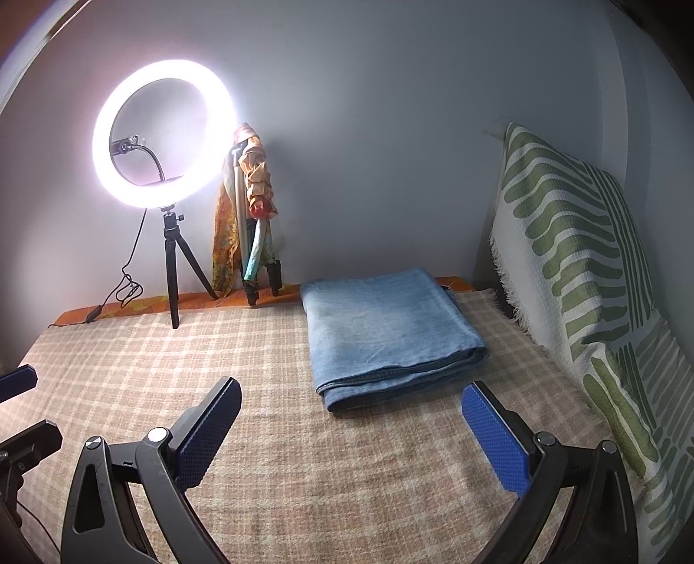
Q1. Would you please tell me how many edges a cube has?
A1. Twelve edges

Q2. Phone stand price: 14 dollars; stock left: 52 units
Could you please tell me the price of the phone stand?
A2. The phone stand costs 14 dollars.

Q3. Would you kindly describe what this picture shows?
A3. A robot gripper with blue pads faces a checked cloth surface holding a lit lamp on a stand, a folded blue cloth and a green and white patterned fabric, all against a plain wall.

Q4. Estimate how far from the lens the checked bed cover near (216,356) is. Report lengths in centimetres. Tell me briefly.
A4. 36.2 cm or so.

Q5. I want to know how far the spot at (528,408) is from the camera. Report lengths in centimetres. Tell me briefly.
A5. The depth is 28.5 cm.

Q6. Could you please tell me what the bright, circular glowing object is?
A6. It is a ring light.

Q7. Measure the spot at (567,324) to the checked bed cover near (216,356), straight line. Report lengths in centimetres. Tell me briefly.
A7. It's about 59.7 cm.

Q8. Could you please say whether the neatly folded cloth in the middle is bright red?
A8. No, it's blue.

